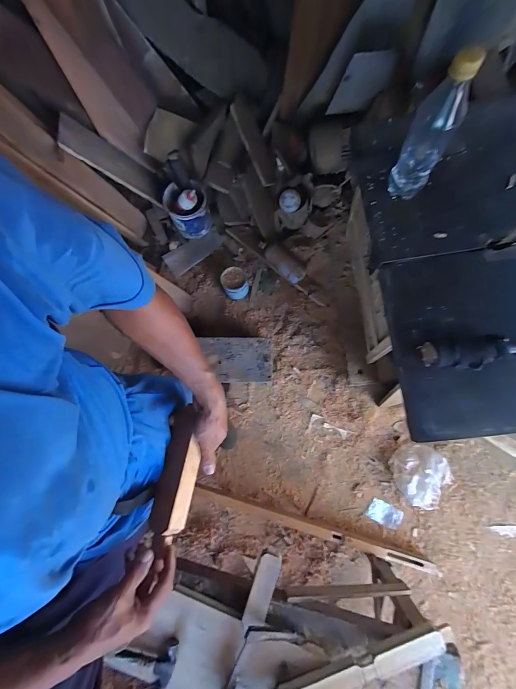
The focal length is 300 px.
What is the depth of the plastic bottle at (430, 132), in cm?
43.7
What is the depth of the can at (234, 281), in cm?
135.9
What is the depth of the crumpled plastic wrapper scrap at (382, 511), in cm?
120.9
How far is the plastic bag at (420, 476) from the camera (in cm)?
119.5
